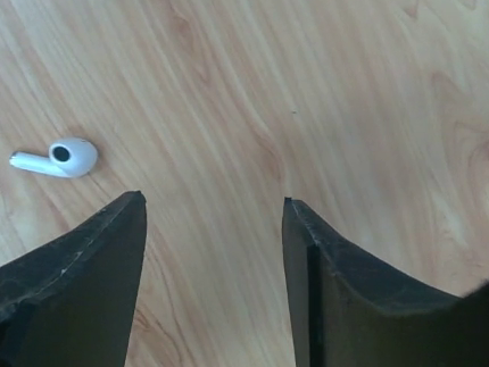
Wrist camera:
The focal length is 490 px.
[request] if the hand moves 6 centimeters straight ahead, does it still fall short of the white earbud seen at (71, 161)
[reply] no
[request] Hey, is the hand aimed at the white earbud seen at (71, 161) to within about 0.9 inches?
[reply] no
